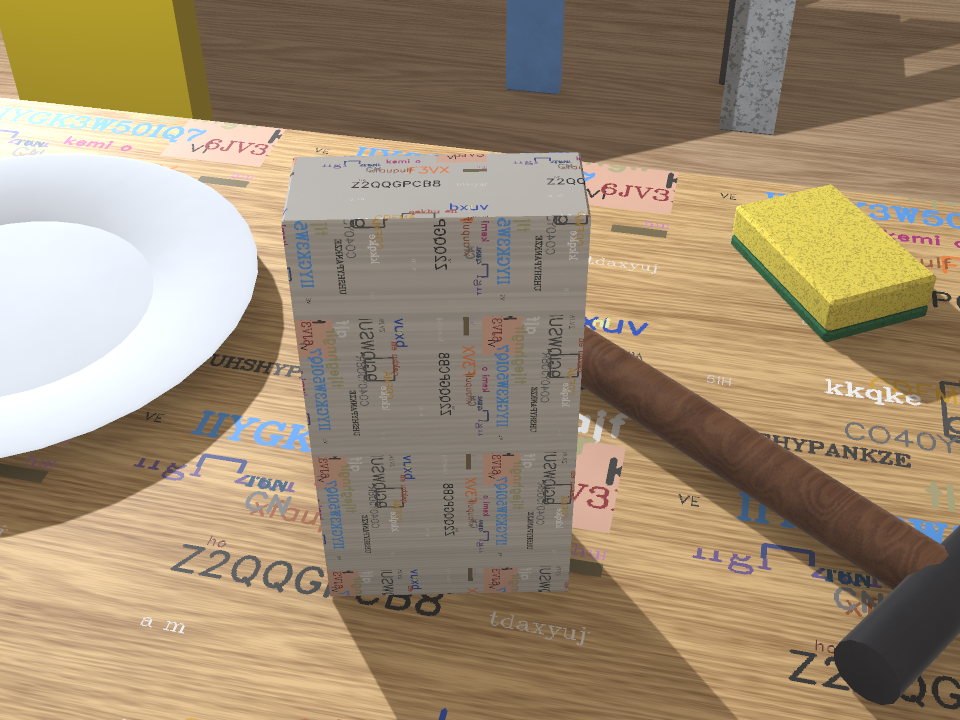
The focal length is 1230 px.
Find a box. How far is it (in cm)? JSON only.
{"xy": [441, 365], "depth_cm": 40.1}
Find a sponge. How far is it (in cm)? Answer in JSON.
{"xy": [831, 262], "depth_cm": 60.1}
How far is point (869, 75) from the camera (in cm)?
273.5
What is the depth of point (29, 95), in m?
2.113
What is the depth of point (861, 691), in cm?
43.8
